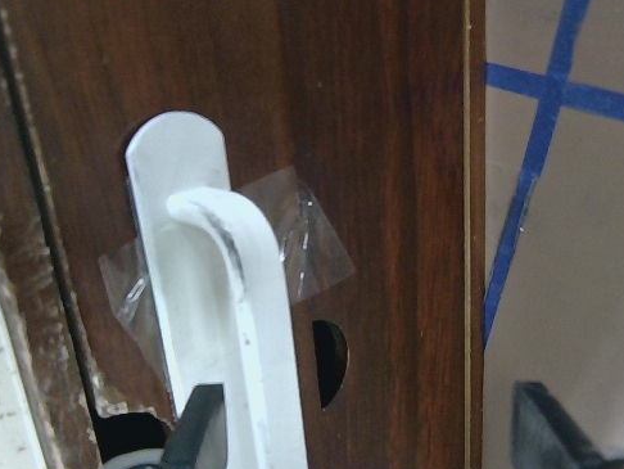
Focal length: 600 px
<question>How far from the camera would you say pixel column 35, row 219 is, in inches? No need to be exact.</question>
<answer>6 in.</answer>
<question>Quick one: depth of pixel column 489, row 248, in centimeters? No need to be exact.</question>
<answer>28 cm.</answer>
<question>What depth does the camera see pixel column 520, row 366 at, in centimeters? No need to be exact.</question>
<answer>29 cm.</answer>
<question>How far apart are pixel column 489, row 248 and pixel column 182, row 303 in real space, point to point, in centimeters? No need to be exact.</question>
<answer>17 cm.</answer>
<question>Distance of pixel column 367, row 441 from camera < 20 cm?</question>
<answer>Nope.</answer>
